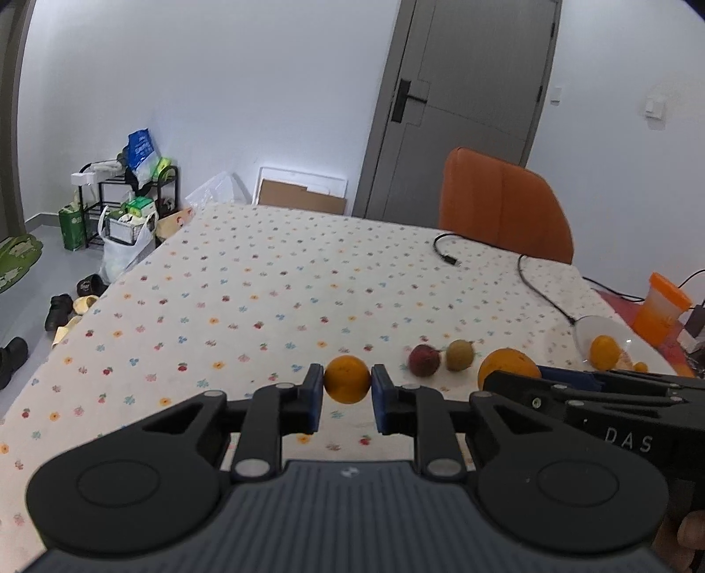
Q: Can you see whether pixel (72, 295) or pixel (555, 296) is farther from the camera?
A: The farther one is pixel (72, 295).
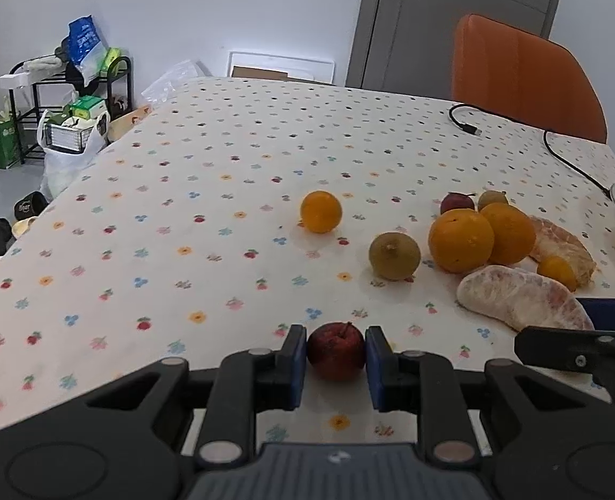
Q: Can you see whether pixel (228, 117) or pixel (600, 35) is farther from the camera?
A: The farther one is pixel (600, 35).
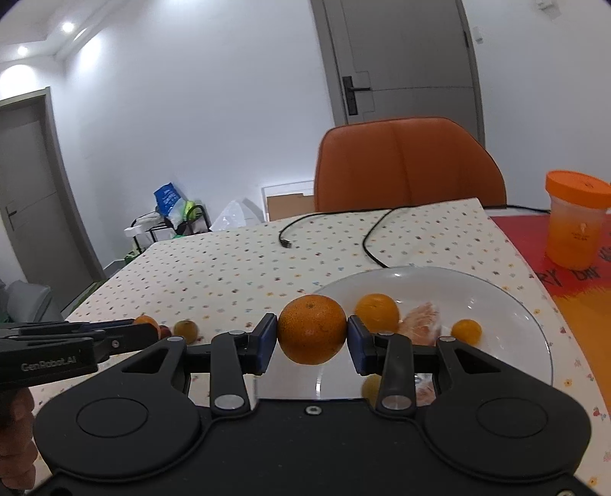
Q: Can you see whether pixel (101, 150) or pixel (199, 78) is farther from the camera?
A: The farther one is pixel (101, 150).
